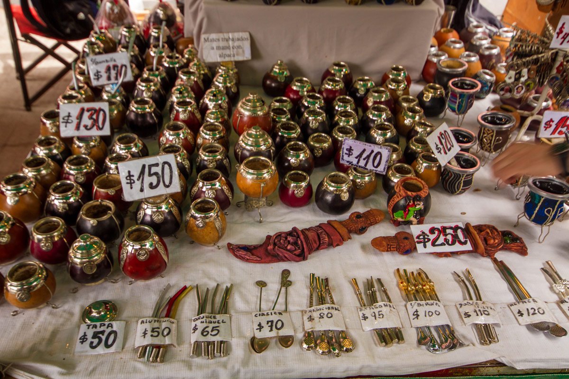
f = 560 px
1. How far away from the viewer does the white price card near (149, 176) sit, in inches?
37.5in
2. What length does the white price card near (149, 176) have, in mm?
100mm
